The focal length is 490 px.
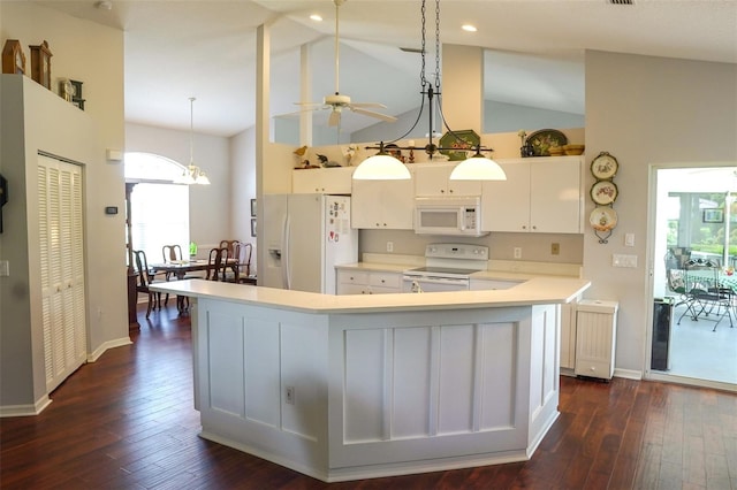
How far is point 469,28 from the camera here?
427cm

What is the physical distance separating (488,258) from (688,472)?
287 centimetres

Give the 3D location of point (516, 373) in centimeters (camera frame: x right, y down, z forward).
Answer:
(88, 76, 290)

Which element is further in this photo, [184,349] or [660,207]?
[184,349]

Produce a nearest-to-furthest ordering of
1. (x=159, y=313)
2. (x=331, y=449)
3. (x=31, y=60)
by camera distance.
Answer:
(x=331, y=449) < (x=31, y=60) < (x=159, y=313)

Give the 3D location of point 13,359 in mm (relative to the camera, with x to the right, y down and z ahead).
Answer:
(-2594, 837, 3572)

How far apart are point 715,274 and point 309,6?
453 cm

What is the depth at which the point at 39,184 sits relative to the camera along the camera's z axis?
12.4 ft

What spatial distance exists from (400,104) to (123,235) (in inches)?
211

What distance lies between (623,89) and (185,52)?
4.67 metres

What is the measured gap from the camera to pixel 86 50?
486 centimetres

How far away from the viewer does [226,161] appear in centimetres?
925

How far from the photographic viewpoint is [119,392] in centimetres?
405

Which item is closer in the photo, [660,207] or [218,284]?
[218,284]

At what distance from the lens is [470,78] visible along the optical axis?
5316 millimetres

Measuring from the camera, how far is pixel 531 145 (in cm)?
492

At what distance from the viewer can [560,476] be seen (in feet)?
9.05

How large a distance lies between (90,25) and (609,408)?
587 centimetres

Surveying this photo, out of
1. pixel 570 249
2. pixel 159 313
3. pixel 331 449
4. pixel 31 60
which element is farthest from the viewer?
pixel 159 313

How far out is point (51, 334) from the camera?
13.2ft

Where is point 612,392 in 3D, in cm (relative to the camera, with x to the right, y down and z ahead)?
(204, 124, 411)

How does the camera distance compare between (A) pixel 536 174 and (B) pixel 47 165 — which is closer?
(B) pixel 47 165

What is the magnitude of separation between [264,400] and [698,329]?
400 centimetres
